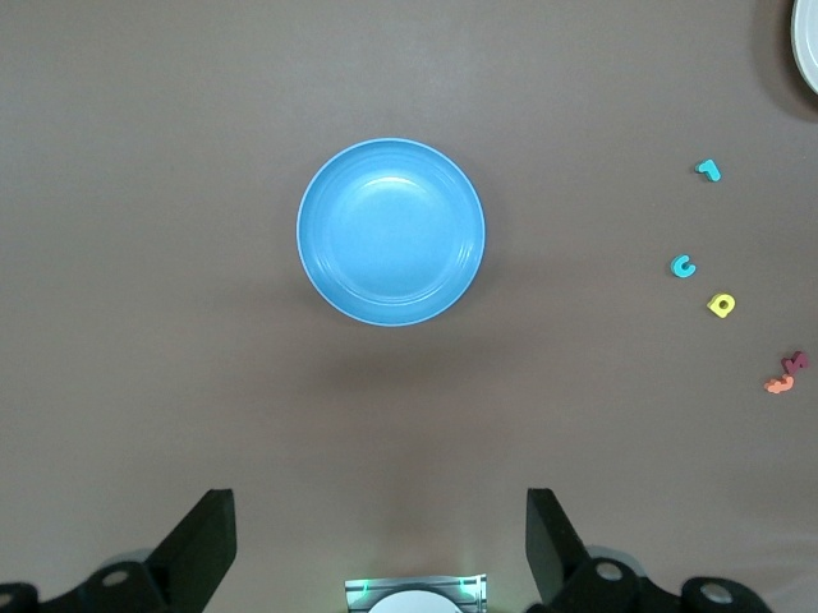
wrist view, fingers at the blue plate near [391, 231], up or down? Up.
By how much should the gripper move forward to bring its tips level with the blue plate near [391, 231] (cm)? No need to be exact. 38 cm.
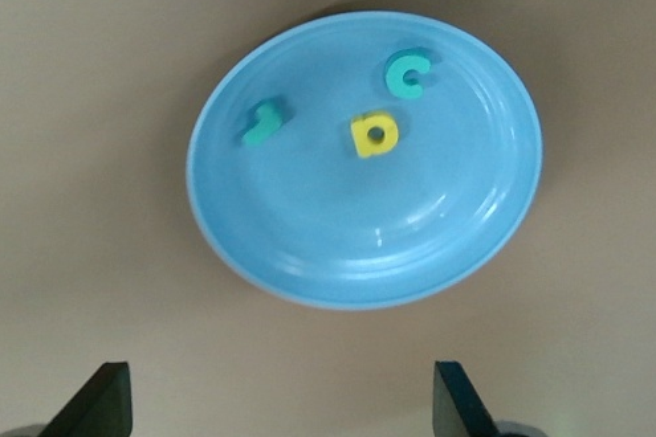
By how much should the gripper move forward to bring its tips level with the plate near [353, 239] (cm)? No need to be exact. 16 cm.
